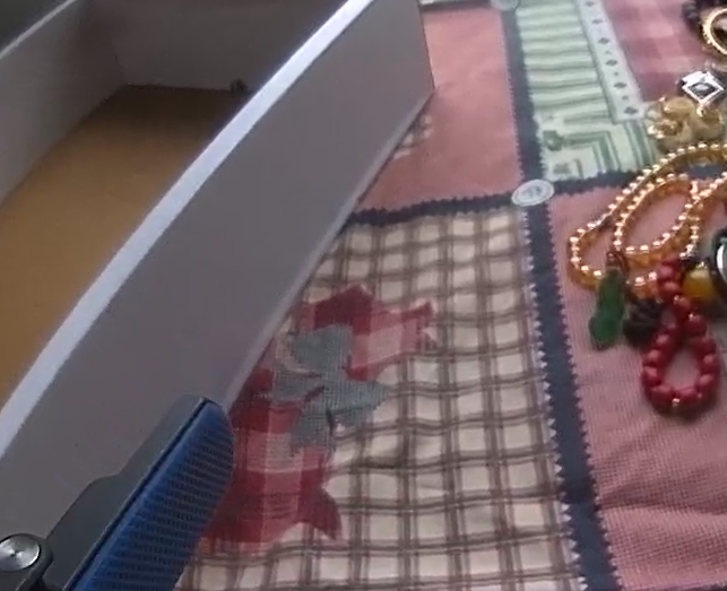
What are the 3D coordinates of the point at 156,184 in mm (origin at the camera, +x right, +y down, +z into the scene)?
(-145, -72, 467)

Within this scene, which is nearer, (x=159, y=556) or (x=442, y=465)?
(x=159, y=556)

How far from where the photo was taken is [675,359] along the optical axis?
282 mm

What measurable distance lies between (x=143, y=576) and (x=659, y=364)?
247 millimetres

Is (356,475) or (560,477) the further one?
(356,475)

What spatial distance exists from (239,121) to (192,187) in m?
0.044

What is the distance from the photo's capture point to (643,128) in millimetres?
383

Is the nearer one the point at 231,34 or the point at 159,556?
the point at 159,556

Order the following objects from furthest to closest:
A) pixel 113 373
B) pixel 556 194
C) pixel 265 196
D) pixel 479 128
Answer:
pixel 479 128 → pixel 556 194 → pixel 265 196 → pixel 113 373

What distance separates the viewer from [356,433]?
300 mm

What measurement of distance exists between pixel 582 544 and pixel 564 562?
0.010 meters

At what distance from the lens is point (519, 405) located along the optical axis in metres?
0.290

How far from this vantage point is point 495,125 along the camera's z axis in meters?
0.420

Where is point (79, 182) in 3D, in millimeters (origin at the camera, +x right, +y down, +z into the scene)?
(-218, -78, 496)

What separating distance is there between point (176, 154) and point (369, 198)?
168 mm

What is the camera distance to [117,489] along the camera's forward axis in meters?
0.090

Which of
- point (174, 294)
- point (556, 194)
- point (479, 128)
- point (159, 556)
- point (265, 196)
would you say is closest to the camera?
point (159, 556)

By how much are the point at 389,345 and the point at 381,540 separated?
9.8 centimetres

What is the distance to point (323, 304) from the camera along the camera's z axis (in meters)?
0.355

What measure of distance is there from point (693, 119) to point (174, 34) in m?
0.390

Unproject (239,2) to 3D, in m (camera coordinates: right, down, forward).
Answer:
(-0.095, -0.201, 0.460)

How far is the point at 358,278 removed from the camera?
1.194 feet

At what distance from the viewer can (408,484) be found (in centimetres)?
28.0
